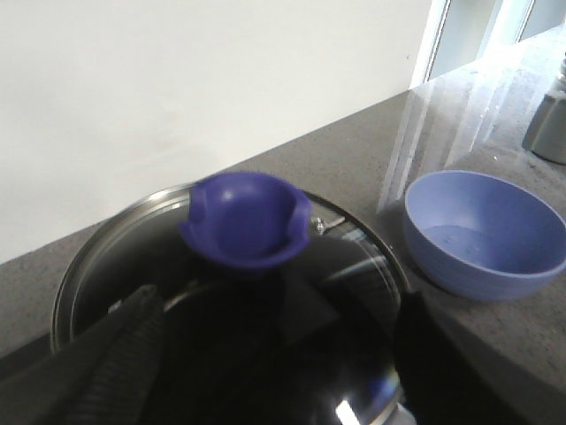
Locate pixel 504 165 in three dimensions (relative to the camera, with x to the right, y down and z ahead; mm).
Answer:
(310, -42, 618)

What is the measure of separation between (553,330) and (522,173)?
0.889 feet

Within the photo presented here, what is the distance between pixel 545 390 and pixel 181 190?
0.750ft

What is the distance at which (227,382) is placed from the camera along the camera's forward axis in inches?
6.70

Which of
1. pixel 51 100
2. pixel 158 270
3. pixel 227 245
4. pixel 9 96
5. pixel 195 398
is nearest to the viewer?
pixel 195 398

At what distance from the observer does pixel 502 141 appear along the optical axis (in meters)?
0.674

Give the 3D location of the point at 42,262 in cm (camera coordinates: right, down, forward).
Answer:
(-22.3, 6.2, 40.7)

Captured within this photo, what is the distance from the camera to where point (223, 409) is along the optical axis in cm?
16.3

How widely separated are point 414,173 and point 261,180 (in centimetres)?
41.5

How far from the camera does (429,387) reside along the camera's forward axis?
3.66 inches

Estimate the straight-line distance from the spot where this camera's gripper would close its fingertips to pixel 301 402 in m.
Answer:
0.068

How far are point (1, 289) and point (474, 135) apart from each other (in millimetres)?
641

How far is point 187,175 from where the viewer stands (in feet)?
1.674

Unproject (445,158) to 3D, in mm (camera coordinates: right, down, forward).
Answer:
(228, -51, 618)

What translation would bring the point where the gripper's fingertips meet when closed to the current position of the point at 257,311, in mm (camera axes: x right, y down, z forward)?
(-11, 19, 79)

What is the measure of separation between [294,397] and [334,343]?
1.19 inches

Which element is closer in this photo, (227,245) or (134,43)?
(227,245)

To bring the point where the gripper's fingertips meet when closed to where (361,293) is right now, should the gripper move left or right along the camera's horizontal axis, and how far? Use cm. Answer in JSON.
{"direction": "right", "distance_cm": 3.8}

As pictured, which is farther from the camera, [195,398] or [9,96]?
[9,96]

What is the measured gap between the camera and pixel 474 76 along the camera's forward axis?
2.884ft

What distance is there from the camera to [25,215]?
0.396 m

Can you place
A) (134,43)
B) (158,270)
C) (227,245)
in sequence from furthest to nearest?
(134,43)
(158,270)
(227,245)

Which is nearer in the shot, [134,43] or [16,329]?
[16,329]

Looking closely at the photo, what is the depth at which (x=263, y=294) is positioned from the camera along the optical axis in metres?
0.202

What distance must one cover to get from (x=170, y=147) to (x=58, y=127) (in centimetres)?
11.8

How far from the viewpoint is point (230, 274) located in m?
0.184

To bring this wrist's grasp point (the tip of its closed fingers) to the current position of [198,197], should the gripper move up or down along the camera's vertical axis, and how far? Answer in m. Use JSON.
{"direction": "up", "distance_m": 0.032}
